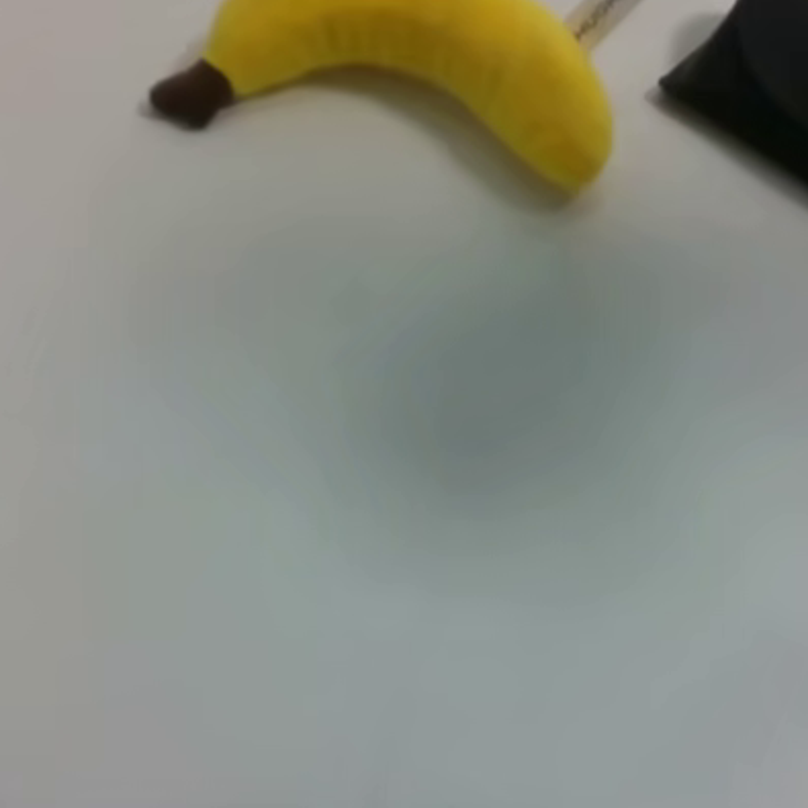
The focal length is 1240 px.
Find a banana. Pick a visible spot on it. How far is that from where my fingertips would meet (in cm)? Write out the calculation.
Where the fingertips would meet: pixel (492, 769), depth ~ 12.0 cm
Banana: pixel (485, 46), depth ~ 48.3 cm
Forward = object depth - fingertip depth = 48.3 - 12.0 = 36.3 cm
Right of the fingertips ~ 0.9 cm
Down from the fingertips ~ -19.5 cm
Distance = sqrt(forward**2 + right**2 + down**2) = sqrt(36.3**2 + 0.9**2 + (-19.5)**2) = 41.2 cm
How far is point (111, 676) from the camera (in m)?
0.381
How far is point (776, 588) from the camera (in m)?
0.412
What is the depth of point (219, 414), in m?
0.436
